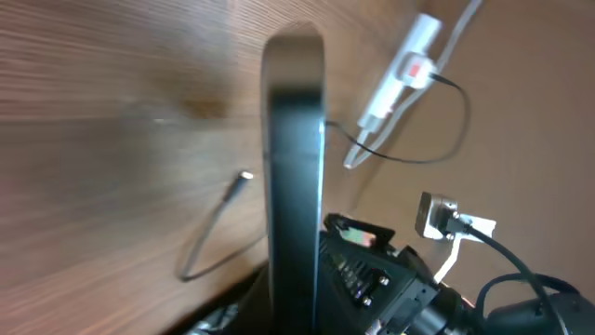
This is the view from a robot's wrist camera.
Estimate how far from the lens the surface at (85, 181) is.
Around 0.186 metres
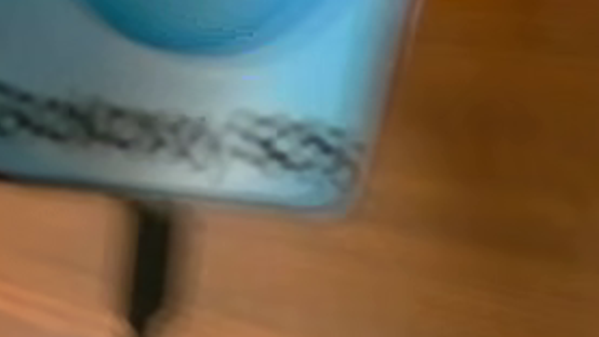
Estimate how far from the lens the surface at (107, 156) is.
Around 0.114 metres
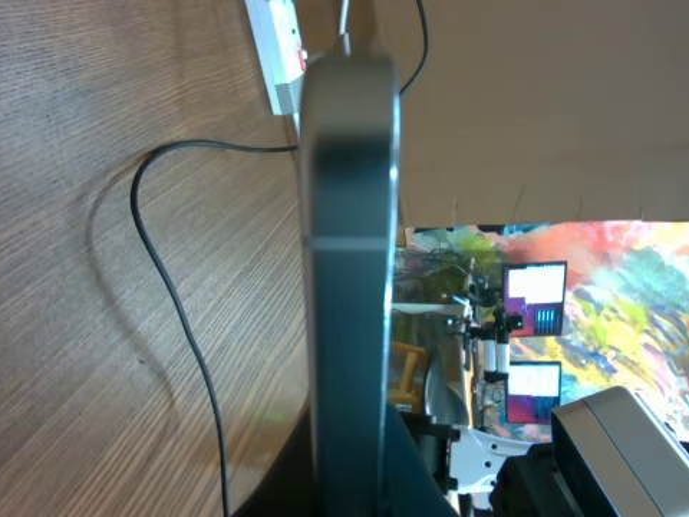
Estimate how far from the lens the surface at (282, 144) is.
Around 0.471 metres
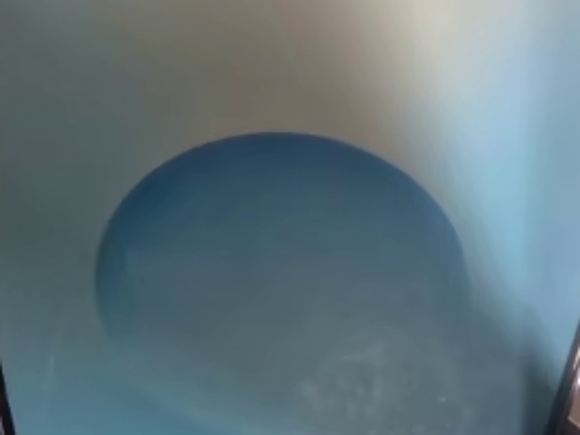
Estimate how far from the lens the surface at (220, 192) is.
Around 0.077 metres
